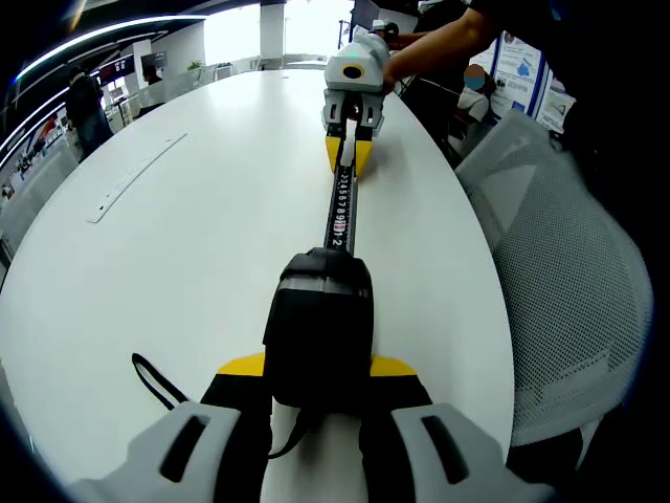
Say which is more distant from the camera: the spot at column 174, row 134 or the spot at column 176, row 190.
The spot at column 174, row 134
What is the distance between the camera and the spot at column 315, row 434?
11.3 centimetres
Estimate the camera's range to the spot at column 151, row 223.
21.2 centimetres
